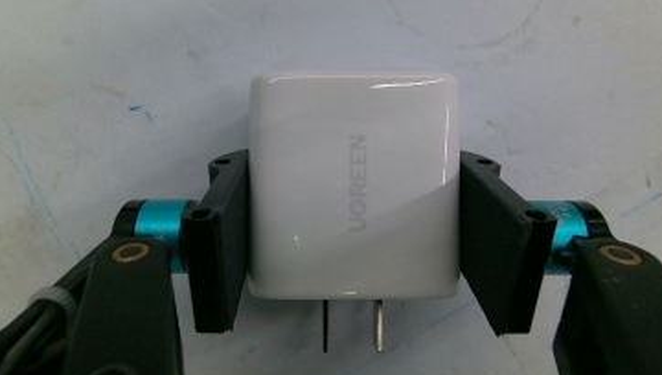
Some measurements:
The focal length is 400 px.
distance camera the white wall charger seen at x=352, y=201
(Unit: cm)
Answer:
7.5 cm
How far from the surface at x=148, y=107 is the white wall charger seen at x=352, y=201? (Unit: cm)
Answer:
6.8 cm
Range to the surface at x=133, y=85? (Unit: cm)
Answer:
10.7 cm
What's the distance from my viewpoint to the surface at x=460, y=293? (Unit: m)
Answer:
0.114 m
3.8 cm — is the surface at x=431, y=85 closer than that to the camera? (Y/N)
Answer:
N
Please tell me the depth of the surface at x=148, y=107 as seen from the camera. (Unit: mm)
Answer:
107 mm
